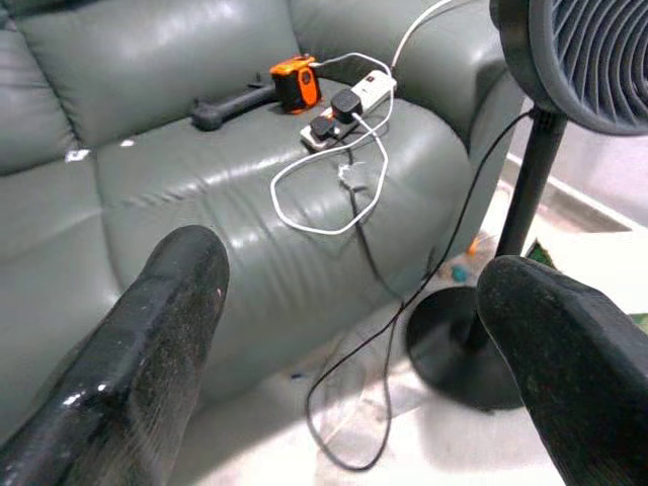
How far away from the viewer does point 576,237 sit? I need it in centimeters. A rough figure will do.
roughly 85 cm

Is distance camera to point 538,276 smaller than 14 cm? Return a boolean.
true

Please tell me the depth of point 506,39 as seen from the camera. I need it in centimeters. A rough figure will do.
roughly 38 cm

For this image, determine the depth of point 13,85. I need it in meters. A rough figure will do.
roughly 0.82 m

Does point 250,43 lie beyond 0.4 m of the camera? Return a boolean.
true

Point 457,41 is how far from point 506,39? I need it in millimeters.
roughly 314 mm

